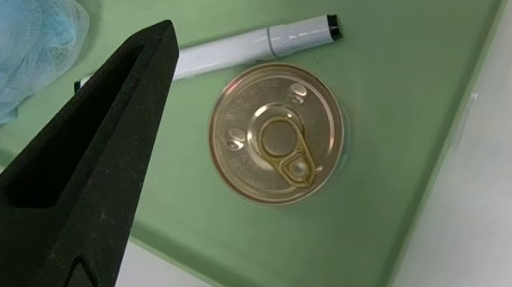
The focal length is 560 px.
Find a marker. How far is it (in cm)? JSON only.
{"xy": [272, 42], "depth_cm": 29.1}
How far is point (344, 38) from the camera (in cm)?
30.0
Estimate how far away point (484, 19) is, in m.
0.29
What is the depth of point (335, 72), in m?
0.30
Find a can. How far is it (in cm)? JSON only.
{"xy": [276, 119], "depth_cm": 26.4}
